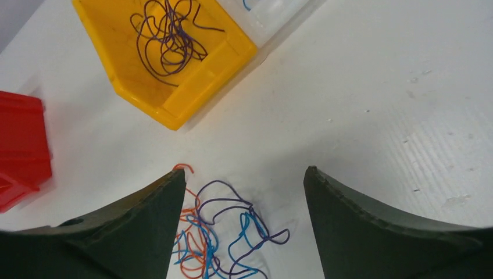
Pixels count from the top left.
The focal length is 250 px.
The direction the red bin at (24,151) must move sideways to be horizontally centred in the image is right.
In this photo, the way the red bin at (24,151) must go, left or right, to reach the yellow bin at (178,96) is right.
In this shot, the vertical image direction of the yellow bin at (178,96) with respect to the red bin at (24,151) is up.
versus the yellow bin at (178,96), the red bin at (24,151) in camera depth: farther
